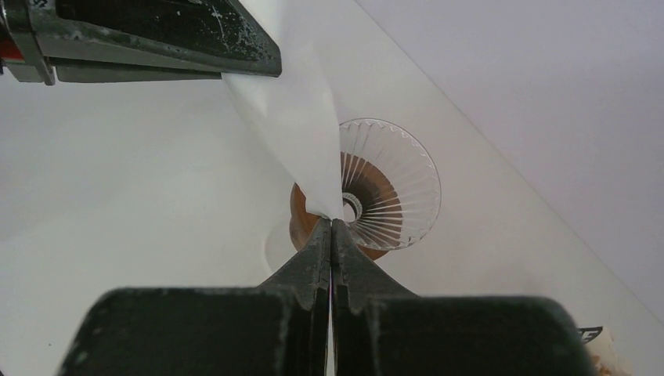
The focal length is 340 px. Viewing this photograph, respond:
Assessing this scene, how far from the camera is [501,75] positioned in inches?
22.80

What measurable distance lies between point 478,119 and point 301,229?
511 mm

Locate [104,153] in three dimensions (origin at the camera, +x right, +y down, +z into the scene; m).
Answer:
(-0.249, -0.037, 0.362)

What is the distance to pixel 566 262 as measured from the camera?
580 millimetres

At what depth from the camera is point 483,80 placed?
604 millimetres

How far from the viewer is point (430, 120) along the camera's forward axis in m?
0.61

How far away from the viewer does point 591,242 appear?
24.43 inches

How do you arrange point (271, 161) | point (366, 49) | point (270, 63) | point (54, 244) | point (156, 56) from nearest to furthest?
point (156, 56) → point (270, 63) → point (54, 244) → point (271, 161) → point (366, 49)

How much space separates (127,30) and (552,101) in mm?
619

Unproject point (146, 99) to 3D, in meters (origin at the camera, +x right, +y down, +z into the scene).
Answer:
(-0.231, -0.109, 0.409)

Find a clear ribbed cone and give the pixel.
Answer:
(390,188)

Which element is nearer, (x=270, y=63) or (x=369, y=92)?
(x=270, y=63)

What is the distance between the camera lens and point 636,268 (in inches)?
23.30

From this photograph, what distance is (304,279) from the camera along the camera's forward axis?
0.269 ft

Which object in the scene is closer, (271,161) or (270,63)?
(270,63)

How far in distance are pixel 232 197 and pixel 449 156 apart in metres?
0.37

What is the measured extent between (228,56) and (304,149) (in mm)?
49

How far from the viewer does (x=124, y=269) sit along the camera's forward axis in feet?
1.06
